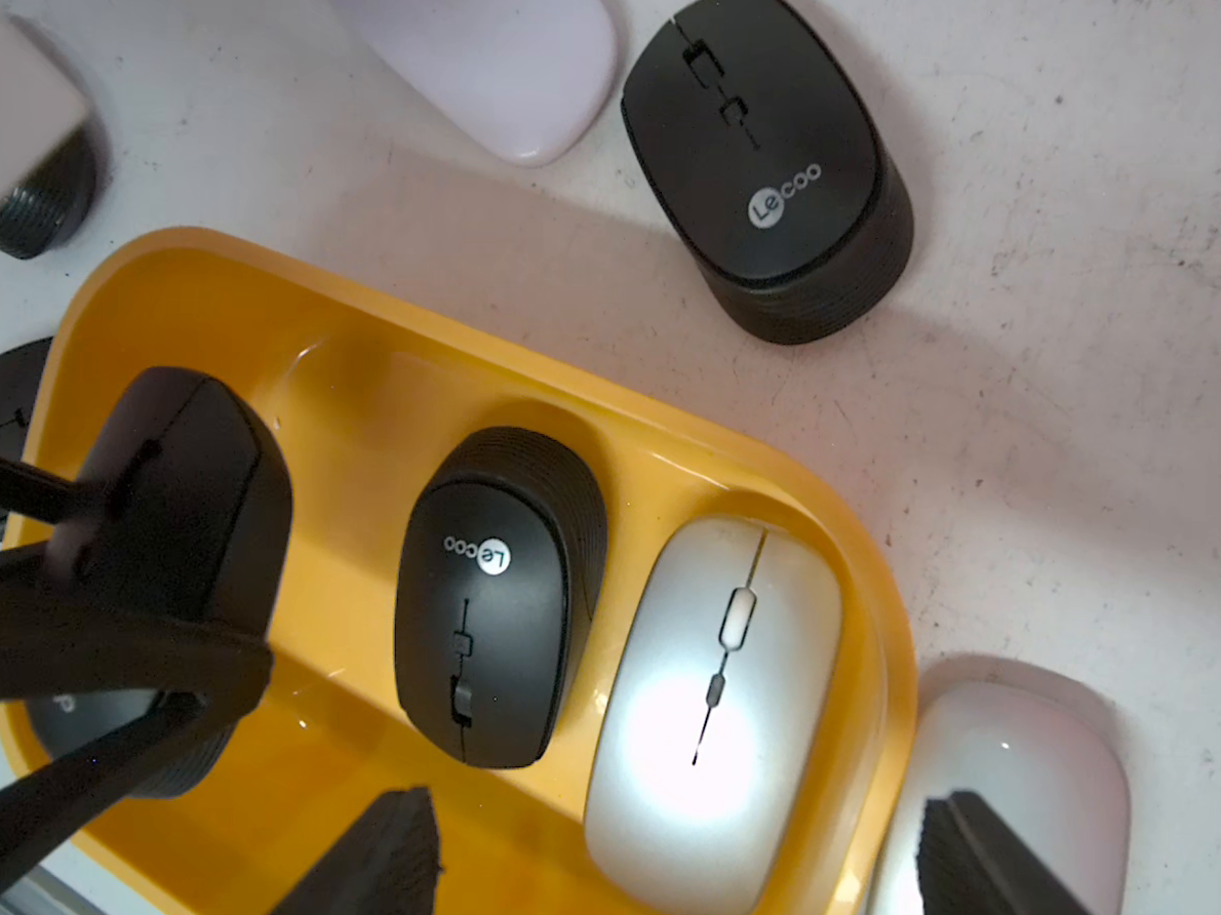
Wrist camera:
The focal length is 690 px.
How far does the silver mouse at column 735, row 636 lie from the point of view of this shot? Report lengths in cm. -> 19 centimeters
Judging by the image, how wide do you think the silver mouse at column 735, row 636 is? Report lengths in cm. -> 6 centimeters
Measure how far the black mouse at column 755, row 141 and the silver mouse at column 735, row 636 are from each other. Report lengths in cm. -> 12 centimeters
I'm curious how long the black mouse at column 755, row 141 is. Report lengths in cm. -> 10 centimeters
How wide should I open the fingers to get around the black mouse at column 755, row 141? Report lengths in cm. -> 6 centimeters
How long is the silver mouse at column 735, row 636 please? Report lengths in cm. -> 11 centimeters
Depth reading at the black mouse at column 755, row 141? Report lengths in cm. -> 18 centimeters
